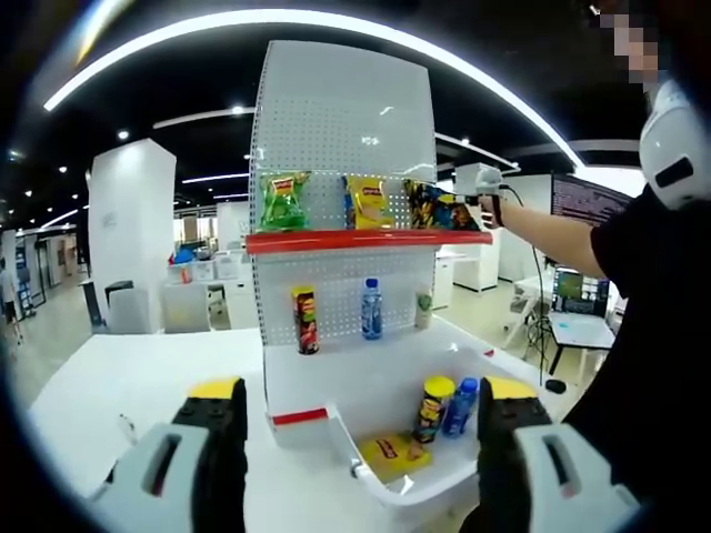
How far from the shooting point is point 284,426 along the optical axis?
15.96 inches

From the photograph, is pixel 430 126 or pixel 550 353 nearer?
pixel 430 126

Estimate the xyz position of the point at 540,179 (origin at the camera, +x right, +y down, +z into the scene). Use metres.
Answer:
(3.665, -1.856, 3.529)

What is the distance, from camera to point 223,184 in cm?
476.5

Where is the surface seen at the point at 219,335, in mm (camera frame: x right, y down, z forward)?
(-782, 363, 1062)

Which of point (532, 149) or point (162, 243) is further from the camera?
point (532, 149)

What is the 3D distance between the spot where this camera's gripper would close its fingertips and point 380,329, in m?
0.686

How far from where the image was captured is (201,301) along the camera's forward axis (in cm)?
148.2

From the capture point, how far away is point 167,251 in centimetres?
225.2

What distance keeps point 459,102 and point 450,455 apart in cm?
333.6

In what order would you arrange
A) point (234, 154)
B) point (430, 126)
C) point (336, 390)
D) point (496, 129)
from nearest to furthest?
point (336, 390) < point (430, 126) < point (496, 129) < point (234, 154)

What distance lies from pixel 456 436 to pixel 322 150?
3.176ft

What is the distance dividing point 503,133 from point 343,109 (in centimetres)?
356.3

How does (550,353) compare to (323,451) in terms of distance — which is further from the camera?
(550,353)

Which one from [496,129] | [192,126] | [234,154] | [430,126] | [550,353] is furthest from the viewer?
[234,154]

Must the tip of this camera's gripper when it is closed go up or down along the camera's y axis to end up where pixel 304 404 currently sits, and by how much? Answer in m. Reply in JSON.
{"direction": "down", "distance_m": 0.260}

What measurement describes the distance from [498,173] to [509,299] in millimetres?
3973

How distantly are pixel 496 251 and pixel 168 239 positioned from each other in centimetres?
565.4

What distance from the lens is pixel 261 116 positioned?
1.980 ft

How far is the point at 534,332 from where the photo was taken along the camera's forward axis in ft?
7.002

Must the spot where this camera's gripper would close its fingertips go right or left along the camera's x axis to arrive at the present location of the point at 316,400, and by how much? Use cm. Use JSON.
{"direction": "left", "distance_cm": 10.8}

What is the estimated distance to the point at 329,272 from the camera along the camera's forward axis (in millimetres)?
788

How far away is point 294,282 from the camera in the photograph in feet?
2.459

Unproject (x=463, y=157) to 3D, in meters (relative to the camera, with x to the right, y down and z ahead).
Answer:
(2.071, -2.305, 4.095)

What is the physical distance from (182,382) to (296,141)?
3.276 feet

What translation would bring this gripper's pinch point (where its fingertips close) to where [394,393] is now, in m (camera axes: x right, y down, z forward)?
(0.079, 0.248, 0.377)

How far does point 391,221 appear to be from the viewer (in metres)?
0.675
